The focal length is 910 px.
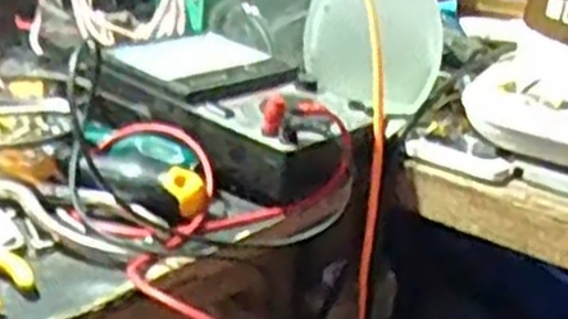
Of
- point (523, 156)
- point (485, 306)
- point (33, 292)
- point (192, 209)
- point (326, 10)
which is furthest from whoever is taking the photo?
point (485, 306)

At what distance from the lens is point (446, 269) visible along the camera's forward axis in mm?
840

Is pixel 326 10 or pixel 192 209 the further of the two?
pixel 326 10

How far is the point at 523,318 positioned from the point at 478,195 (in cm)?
31.4

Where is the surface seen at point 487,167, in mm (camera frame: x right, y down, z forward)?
(127, 5, 559)

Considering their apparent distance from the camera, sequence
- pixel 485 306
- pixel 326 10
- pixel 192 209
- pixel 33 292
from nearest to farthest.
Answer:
pixel 33 292
pixel 192 209
pixel 326 10
pixel 485 306

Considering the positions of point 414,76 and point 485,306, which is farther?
point 485,306

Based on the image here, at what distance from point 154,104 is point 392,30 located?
17.5 cm

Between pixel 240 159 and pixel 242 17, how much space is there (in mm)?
153

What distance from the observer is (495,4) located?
76.5 centimetres

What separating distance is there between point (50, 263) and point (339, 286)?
0.224 meters

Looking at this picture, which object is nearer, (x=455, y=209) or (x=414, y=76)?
(x=455, y=209)

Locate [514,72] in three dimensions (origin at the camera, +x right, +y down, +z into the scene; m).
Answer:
(0.154, -0.058, 0.597)

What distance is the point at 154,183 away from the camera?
1.619ft

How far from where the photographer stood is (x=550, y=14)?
0.596 meters

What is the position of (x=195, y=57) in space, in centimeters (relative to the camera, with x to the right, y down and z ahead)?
(-6.0, -7.0, 63.3)

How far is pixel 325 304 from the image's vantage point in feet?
2.078

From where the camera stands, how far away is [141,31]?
2.353ft

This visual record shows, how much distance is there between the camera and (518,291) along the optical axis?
819 mm

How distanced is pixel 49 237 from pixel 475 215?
0.820ft

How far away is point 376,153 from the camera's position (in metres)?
0.568

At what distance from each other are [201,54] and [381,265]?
0.201 m

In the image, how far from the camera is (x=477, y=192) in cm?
55.3
